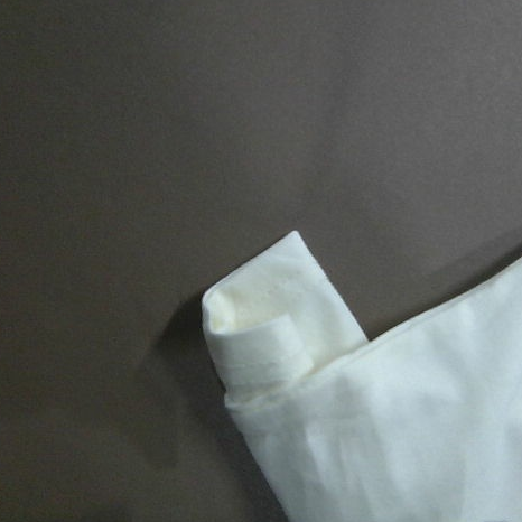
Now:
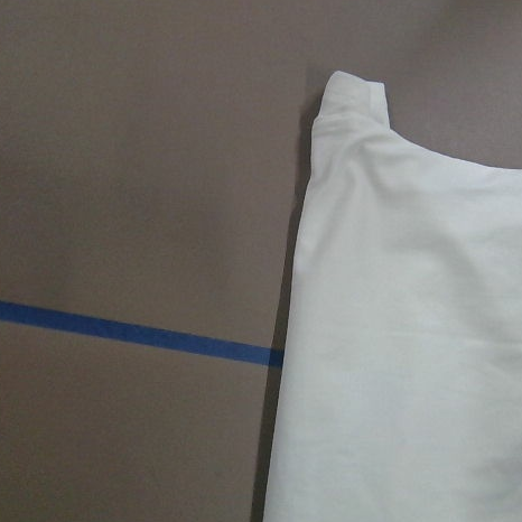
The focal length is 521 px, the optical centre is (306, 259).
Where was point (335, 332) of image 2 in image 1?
out of view
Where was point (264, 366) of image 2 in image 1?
out of view
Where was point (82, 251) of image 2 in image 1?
out of view
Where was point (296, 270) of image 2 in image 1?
out of view
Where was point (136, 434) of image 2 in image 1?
out of view
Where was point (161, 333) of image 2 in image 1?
out of view
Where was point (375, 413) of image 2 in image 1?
out of view
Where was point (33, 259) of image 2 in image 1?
out of view
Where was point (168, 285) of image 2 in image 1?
out of view
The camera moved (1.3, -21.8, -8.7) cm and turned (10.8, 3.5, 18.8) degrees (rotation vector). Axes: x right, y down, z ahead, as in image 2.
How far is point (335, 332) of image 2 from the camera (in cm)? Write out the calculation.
Same point in image 1: out of view, so can't triangulate
Estimated depth ≈ 30.2 cm
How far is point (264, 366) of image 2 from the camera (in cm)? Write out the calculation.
Same point in image 1: out of view, so can't triangulate
Estimated depth ≈ 29.2 cm
